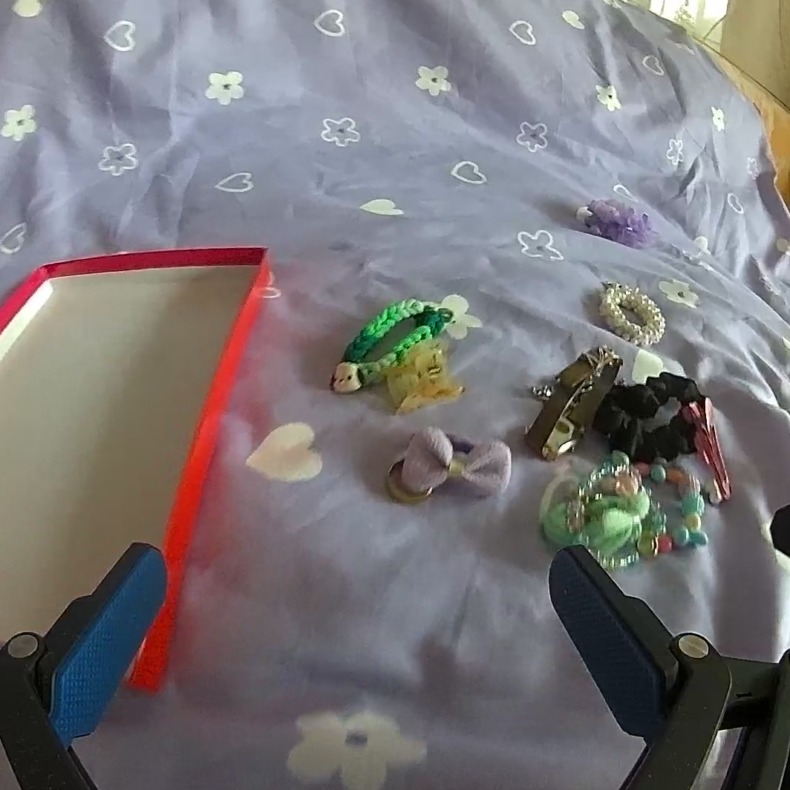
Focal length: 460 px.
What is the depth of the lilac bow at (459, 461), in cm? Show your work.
Physical size ≈ 4.9 cm
Edge pixels: (403, 460), (510, 463)
Apparent size = √((510 − 403)² + (463 − 460)²) = 107 px
Distance from the camera = focal length × physical size ÷ apparent size = 460 × 4.9 ÷ 107 = 21.1 cm
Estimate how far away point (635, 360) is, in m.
0.269
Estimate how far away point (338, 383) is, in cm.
24.7
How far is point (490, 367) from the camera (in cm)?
26.4
